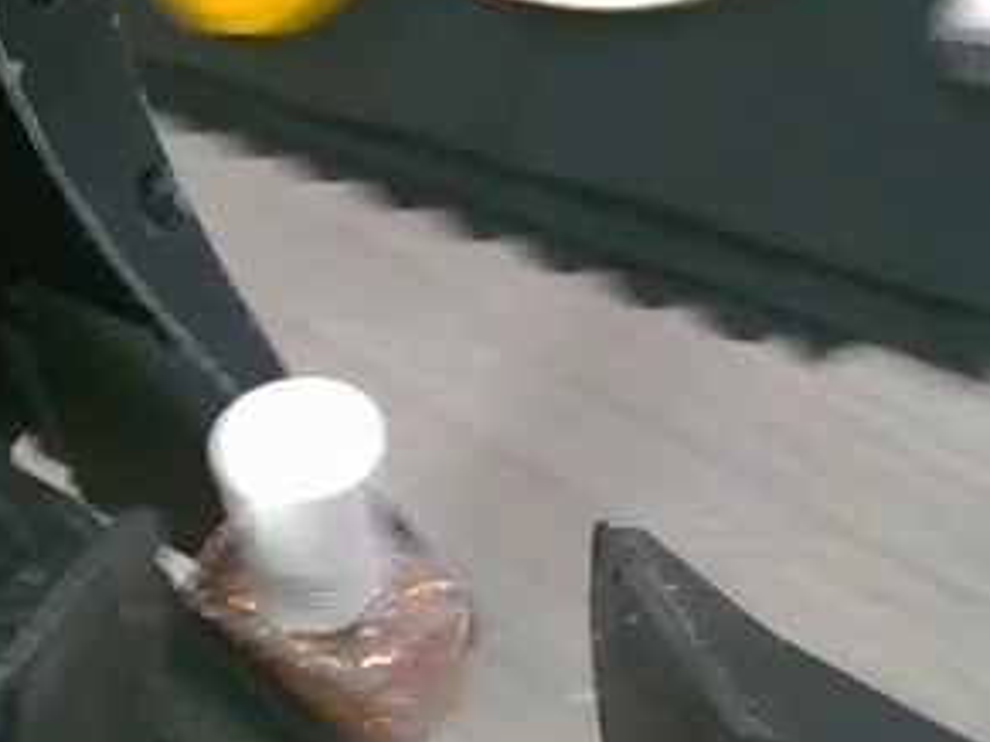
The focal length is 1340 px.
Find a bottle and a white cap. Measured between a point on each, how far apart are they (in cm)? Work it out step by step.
Bottle: at (318, 583), depth ≈ 15.3 cm
White cap: at (297, 447), depth ≈ 14.3 cm
Offset in the image plane ≈ 1.6 cm
Depth offset = 15.3 - 14.3 = 1.0 cm
Straight-line distance = sqrt(offset in the image plane^2 + depth offset^2) = sqrt(1.6^2 + 1.0^2) = 1.9 cm
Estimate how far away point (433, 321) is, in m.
0.54
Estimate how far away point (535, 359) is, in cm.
51.9
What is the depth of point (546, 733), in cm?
47.1
